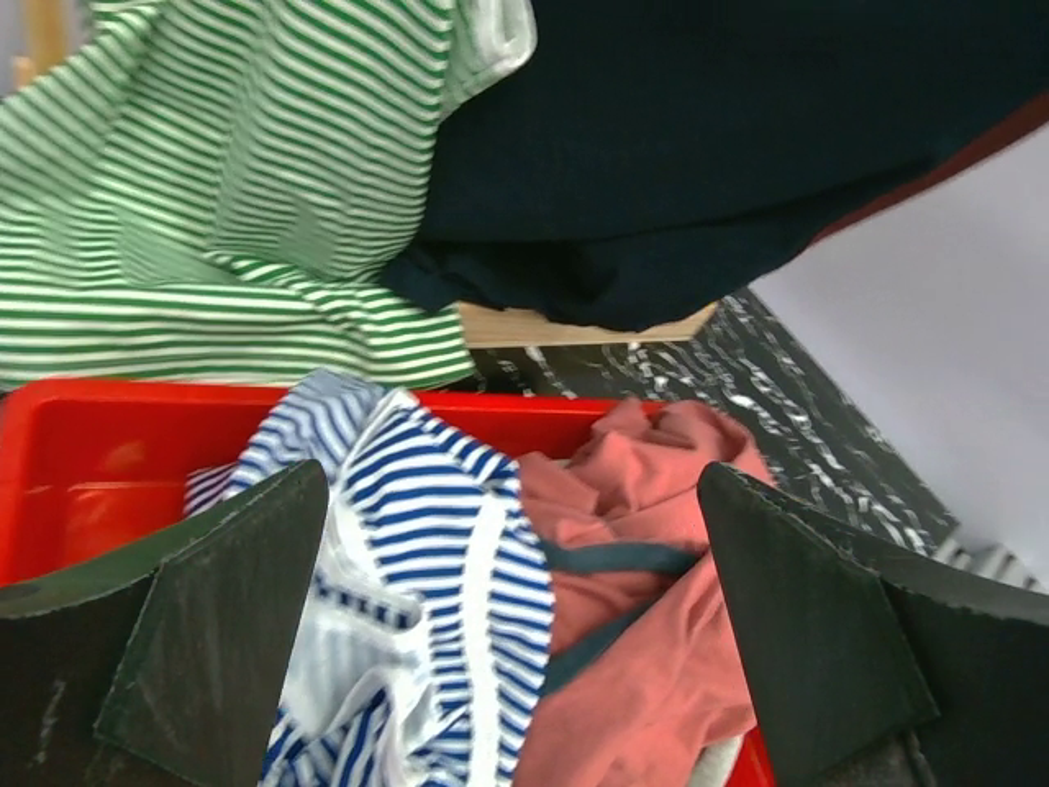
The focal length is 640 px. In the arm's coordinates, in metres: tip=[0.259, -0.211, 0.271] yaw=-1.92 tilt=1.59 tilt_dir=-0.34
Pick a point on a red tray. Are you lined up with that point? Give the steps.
Red tray: at (100, 454)
Where the gripper would land if lowered vertically: (350, 696)
Error right in the image ≈ -0.145 m
Error up in the image ≈ 0.113 m
Image right, in the arm's axes = (cos(yaw), sin(yaw)) = (cos(-1.92), sin(-1.92)) = (-0.342, -0.940)
Image up, in the arm's axes = (-sin(yaw), cos(yaw)) = (0.940, -0.342)
Move = error right · image right + error up · image up = -0.145 · (-0.342, -0.940) + 0.113 · (0.940, -0.342) = (0.156, 0.098) m
Goal = tip + move = (0.259, -0.211) + (0.156, 0.098) = (0.415, -0.113) m
Distance to move = √(0.156² + 0.098²) = 0.184 m
Lined up (within 0.02 m)? 0.184 ≥ 0.02, so no
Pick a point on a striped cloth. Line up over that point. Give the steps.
Striped cloth: at (213, 176)
Where the gripper would land if lowered vertically: (350, 696)
Error right in the image ≈ -0.149 m
Error up in the image ≈ 0.294 m
Image right, in the arm's axes = (cos(yaw), sin(yaw)) = (cos(-1.92), sin(-1.92)) = (-0.342, -0.940)
Image up, in the arm's axes = (-sin(yaw), cos(yaw)) = (0.940, -0.342)
Move = error right · image right + error up · image up = -0.149 · (-0.342, -0.940) + 0.294 · (0.940, -0.342) = (0.327, 0.040) m
Goal = tip + move = (0.259, -0.211) + (0.327, 0.040) = (0.586, -0.171) m
Distance to move = √(0.327² + 0.040²) = 0.329 m
Lined up to begin with (within 0.02 m)? 0.329 ≥ 0.02, so no
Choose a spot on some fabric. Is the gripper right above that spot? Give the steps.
Fabric: at (679, 140)
Where the gripper would land if lowered vertically: (350, 696)
Error right in the image ≈ 0.083 m
Error up in the image ≈ 0.228 m
Image right, in the arm's axes = (cos(yaw), sin(yaw)) = (cos(-1.92), sin(-1.92)) = (-0.342, -0.940)
Image up, in the arm's axes = (-sin(yaw), cos(yaw)) = (0.940, -0.342)
Move = error right · image right + error up · image up = 0.083 · (-0.342, -0.940) + 0.228 · (0.940, -0.342) = (0.186, -0.156) m
Goal = tip + move = (0.259, -0.211) + (0.186, -0.156) = (0.445, -0.367) m
Distance to move = √(0.186² + (-0.156)²) = 0.243 m
Lined up (within 0.02 m)? 0.243 ≥ 0.02, so no
